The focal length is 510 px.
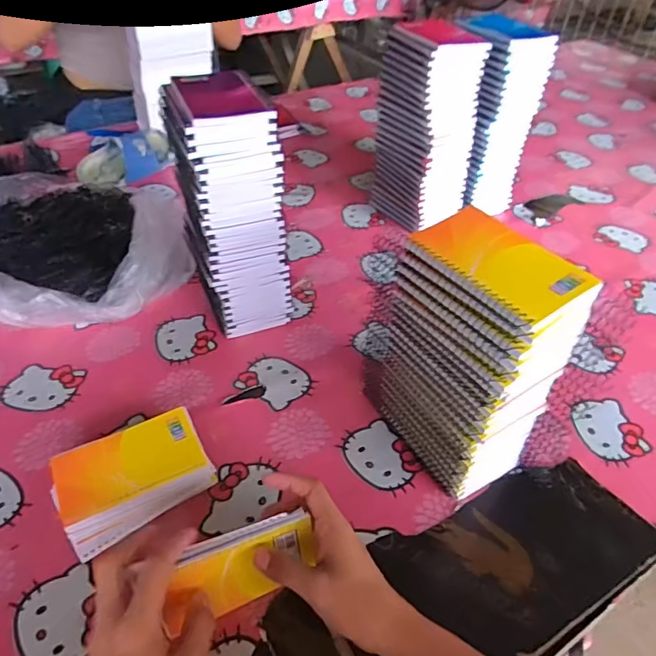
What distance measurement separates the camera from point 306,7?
2247mm

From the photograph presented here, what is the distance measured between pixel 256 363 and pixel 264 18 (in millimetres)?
2069

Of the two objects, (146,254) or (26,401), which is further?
(146,254)

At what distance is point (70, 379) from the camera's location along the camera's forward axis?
2.051 feet

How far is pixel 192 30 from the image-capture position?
0.946 m

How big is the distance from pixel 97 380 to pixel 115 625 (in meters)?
0.339

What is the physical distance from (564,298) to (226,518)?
0.365 metres

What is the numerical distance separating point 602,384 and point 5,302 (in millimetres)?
756

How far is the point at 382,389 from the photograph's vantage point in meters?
0.565

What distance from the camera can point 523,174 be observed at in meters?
1.045

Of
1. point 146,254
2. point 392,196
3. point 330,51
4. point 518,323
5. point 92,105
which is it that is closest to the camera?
point 518,323

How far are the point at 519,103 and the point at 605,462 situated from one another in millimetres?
528

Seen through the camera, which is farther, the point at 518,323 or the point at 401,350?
the point at 401,350

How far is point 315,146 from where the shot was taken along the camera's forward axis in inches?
45.45

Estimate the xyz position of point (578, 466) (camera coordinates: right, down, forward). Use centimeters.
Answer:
(26.7, 14.8, 54.5)

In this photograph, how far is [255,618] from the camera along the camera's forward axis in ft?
1.420

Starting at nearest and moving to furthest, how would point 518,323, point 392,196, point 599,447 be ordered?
1. point 518,323
2. point 599,447
3. point 392,196

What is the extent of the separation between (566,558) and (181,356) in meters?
0.481

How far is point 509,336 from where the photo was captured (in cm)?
36.9

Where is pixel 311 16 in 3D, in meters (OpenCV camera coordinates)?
(-0.075, -1.395, 2.291)

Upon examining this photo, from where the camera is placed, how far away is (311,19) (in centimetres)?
229.8

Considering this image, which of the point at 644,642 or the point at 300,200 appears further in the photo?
the point at 644,642

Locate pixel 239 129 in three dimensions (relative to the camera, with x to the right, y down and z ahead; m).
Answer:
(-0.088, -0.197, 0.508)
